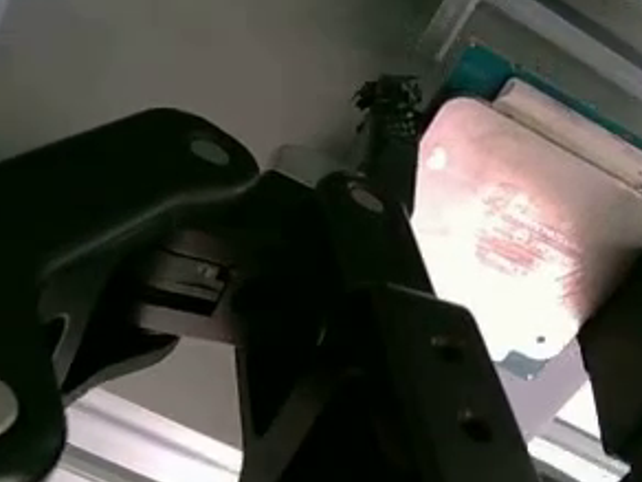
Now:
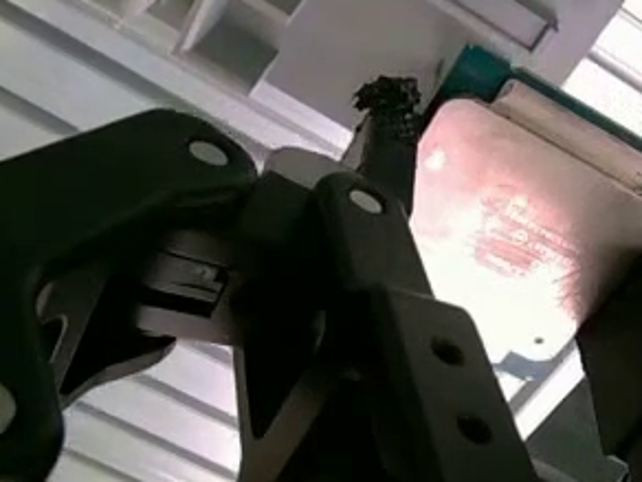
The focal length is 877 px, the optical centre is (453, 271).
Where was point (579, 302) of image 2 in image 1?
moved
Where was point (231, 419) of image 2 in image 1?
out of view
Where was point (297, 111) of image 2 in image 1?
[124, 393]
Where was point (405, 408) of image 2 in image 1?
on the gripper
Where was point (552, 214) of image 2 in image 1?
moved
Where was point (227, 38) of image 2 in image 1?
out of view
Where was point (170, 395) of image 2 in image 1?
out of view
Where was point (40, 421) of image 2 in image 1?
on the gripper
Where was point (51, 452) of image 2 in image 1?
on the gripper
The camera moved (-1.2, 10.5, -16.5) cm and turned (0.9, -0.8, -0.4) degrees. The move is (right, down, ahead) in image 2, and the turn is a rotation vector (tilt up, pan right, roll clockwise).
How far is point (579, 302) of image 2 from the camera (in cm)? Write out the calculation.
Match in image 1: it moved, so can't triangulate
Depth ≈ 15.2 cm
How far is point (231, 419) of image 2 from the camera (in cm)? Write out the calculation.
Match in image 1: out of view, so can't triangulate
Depth ≈ 49.1 cm
